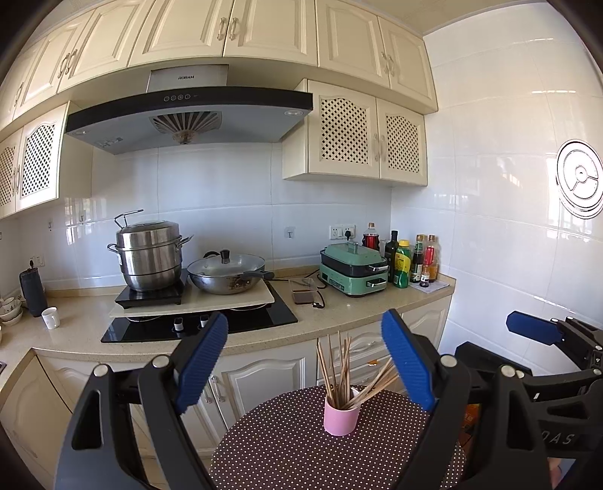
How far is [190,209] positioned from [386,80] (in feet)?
3.594

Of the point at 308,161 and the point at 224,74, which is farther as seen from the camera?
the point at 308,161

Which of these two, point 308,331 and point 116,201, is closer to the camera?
point 308,331

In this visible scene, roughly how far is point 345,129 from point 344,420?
39.94 inches

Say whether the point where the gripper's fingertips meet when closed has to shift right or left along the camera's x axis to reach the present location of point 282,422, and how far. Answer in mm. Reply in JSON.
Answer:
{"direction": "left", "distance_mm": 51}

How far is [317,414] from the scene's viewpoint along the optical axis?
0.474 metres

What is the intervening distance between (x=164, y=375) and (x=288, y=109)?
75.3 cm

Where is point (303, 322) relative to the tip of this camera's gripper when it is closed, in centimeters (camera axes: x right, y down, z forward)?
(0.0, 20.7, 64.4)

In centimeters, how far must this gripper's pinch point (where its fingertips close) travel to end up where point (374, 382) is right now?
36.9

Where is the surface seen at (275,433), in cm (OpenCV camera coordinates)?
(-6.5, 41.8, 41.1)

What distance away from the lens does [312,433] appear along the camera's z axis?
1.355 feet

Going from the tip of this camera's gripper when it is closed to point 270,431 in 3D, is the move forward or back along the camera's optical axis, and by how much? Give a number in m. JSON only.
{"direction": "forward", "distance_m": 0.287}

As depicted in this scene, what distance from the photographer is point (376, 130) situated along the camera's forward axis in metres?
0.941

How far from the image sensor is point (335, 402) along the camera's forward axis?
16.90 inches

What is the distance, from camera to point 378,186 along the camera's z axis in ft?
4.476

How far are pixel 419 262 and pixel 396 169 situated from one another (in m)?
0.476

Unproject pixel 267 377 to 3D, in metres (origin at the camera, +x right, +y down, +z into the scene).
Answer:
(-0.126, 0.433, 0.710)

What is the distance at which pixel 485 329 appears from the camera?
818 millimetres

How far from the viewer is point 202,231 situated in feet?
3.456

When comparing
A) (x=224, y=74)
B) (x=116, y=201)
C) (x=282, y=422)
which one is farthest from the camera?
(x=116, y=201)

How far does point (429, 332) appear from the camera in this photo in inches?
39.90

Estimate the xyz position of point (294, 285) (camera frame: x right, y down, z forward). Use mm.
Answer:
(-45, 158, 1111)

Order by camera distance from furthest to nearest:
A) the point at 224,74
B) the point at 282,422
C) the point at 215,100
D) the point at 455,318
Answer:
the point at 455,318
the point at 224,74
the point at 215,100
the point at 282,422

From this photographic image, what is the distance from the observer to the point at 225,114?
63.3 cm

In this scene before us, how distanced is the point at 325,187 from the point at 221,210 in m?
0.574

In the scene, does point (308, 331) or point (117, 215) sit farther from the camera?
point (117, 215)

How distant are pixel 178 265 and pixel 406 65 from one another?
1.401m
